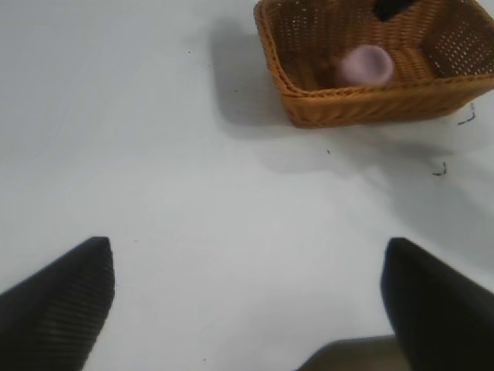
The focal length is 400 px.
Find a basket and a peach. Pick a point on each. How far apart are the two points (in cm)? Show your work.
Basket: at (363, 104), depth ~ 39.4 cm
Peach: at (364, 65), depth ~ 43.7 cm
Gap in the image plane ~ 5.2 cm
Depth gap = 43.7 - 39.4 = 4.3 cm
Straight-line distance = sqrt(gap in the image plane**2 + depth gap**2) = sqrt(5.2**2 + 4.3**2) = 6.7 cm
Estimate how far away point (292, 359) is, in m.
0.31
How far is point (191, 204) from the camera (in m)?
0.38
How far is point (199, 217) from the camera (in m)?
0.38
